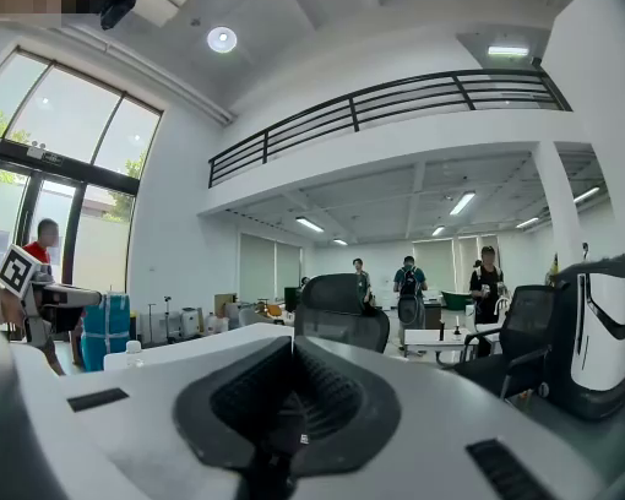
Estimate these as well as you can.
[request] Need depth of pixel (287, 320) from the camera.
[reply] About 4.673 m from the camera.
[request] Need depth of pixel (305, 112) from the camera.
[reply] About 2.413 m from the camera.
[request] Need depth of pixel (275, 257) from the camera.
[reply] About 5.390 m from the camera.
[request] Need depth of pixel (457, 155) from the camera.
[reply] About 1.613 m from the camera.
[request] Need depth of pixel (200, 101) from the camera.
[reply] About 2.745 m from the camera.
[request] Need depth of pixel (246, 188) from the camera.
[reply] About 2.603 m from the camera.
